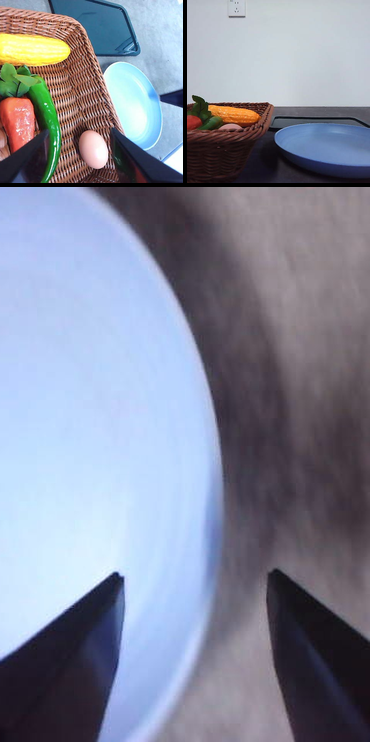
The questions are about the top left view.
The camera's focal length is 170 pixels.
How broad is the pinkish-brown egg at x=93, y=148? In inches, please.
Approx. 1.7 inches
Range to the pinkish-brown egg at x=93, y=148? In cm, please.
Approx. 26.2 centimeters
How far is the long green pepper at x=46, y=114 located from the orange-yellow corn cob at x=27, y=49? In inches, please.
Approx. 3.7 inches
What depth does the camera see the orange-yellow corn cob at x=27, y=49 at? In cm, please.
Approx. 23.9 centimeters
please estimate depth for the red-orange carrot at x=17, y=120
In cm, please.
Approx. 21.1 centimeters
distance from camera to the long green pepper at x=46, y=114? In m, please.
Approx. 0.243 meters
